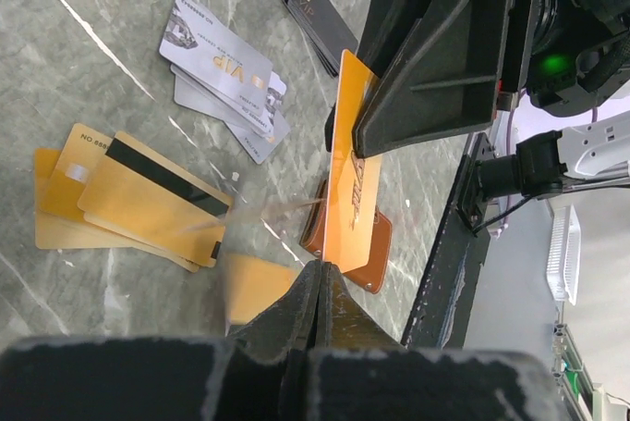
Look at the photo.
To wedge a folded napkin into the gap between the orange-gold VIP credit card located at (x=354, y=176) and the gold card located at (x=144, y=199), which side of the orange-gold VIP credit card located at (x=354, y=176) should it go against, from the camera's view: left or right?
Answer:
left
If a depth map placed the orange-gold VIP credit card located at (x=354, y=176) at the distance where the gold card located at (x=144, y=199) really is, would the mapped distance for the orange-gold VIP credit card located at (x=354, y=176) be too low or too high?
Answer:
too high
Suppose the image were accidentally flipped horizontally. Would the orange-gold VIP credit card located at (x=354, y=176) then show up to the left or right of the gold card located at (x=144, y=199)?
Answer:
left
